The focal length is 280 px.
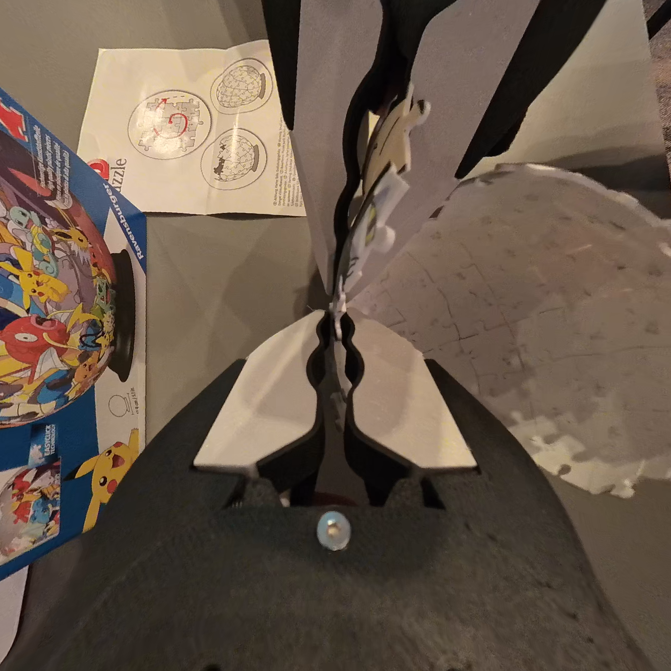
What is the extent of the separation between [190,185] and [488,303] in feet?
0.713

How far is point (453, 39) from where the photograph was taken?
0.075m

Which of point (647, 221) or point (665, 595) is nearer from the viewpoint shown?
point (647, 221)

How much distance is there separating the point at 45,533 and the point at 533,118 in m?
0.372

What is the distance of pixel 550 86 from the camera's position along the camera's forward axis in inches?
8.47

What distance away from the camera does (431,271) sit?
5.57 inches

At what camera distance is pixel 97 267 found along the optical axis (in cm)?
15.5

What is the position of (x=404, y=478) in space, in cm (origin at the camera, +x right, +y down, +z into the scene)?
(1.5, 3.1, 6.1)

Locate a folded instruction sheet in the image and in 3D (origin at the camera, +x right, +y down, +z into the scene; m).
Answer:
(188,138), at (-0.112, -0.151, 0.215)

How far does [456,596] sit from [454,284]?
13.0cm

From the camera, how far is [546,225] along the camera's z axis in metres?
0.099

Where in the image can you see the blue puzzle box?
(54, 308)

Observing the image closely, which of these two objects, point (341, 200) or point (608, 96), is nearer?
point (341, 200)

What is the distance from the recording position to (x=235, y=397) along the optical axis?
80mm

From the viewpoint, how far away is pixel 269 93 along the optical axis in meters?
0.220

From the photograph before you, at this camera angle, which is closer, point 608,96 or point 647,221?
point 647,221

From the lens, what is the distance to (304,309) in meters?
0.190

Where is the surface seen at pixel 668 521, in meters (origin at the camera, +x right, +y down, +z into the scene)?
(0.192, 0.107, 0.162)
